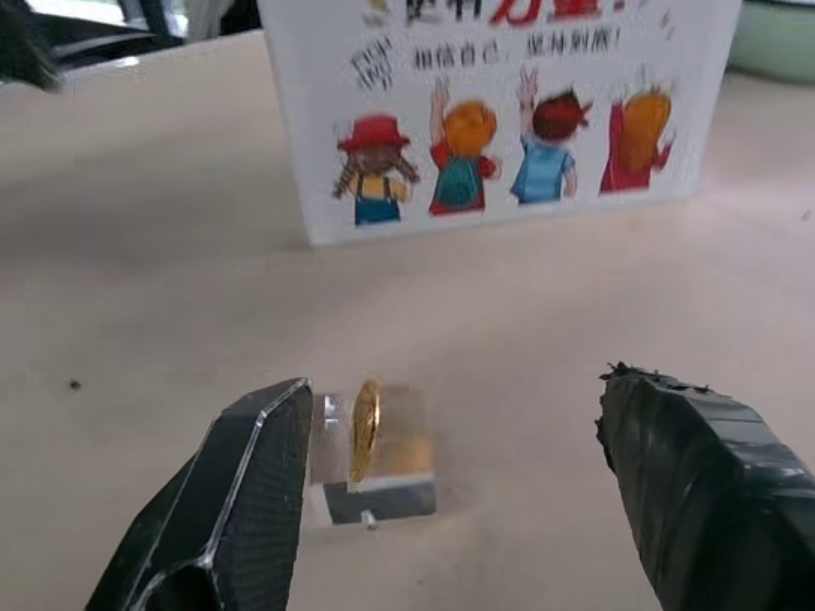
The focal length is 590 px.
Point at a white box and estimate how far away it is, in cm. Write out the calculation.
Location: (507, 95)
Edges: (283, 116), (710, 116)
Span in the image = 710 − 283 = 427 px
Actual span ≈ 15.9 cm
Distance from the camera = focal length × actual span ÷ span in the image = 590 × 15.9 ÷ 427 = 22.0 cm
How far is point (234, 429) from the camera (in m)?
0.077
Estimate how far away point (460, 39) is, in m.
0.188
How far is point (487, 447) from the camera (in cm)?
15.8
